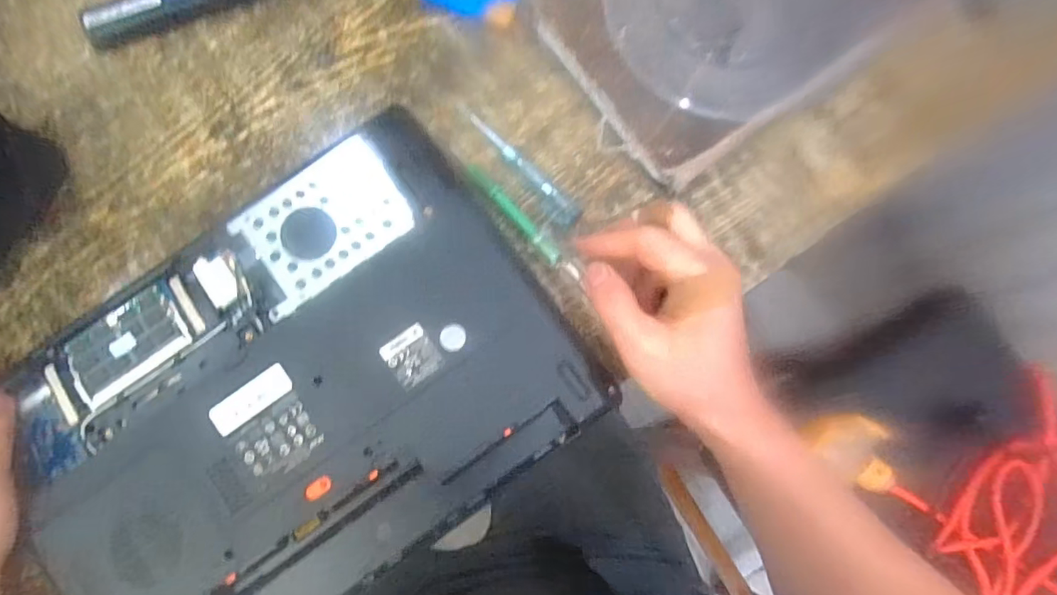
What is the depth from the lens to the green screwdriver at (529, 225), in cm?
34.1
